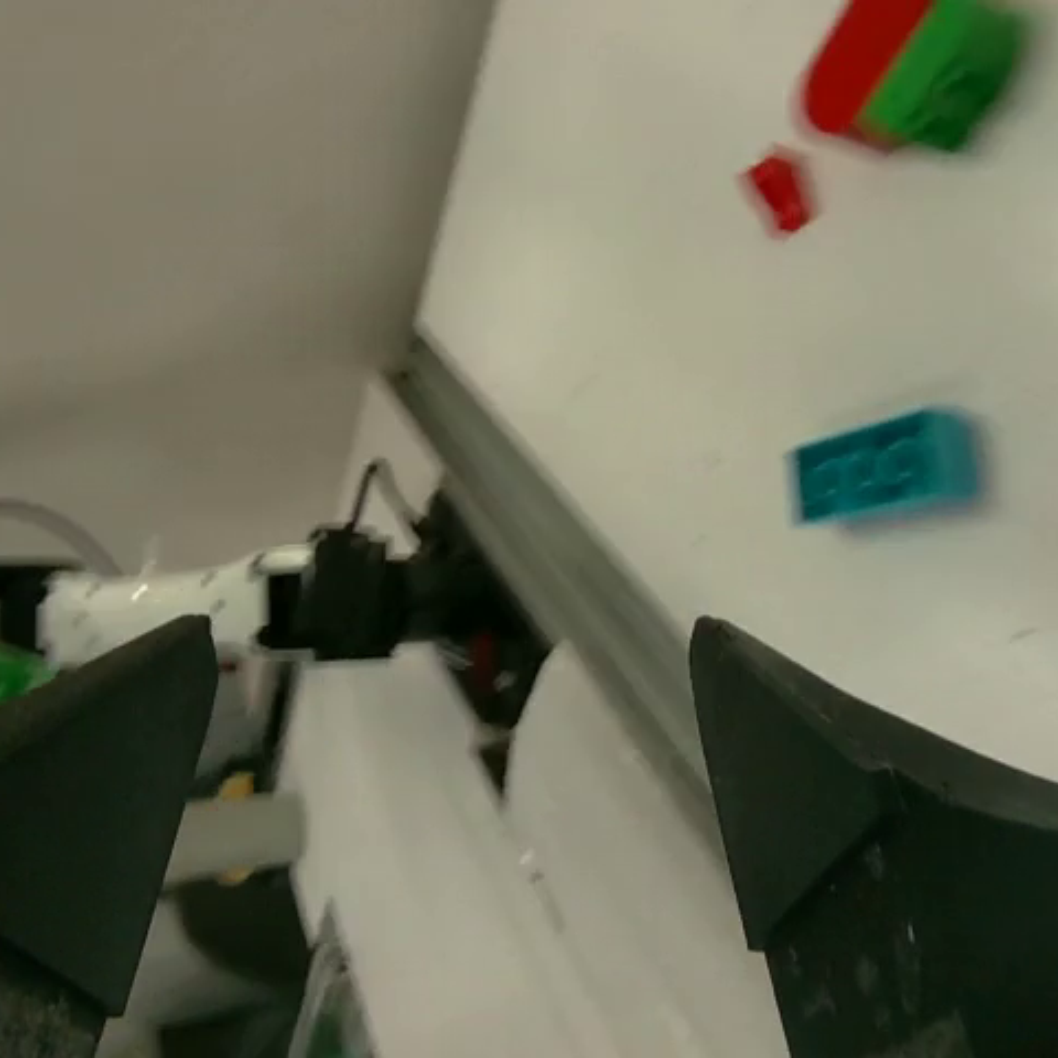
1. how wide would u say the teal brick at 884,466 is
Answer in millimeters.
35mm
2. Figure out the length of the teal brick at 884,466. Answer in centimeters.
6.8cm
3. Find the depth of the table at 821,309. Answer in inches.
14.2in
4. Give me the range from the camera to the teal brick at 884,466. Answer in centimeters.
30.8cm
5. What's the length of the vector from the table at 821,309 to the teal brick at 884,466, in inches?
3.5in
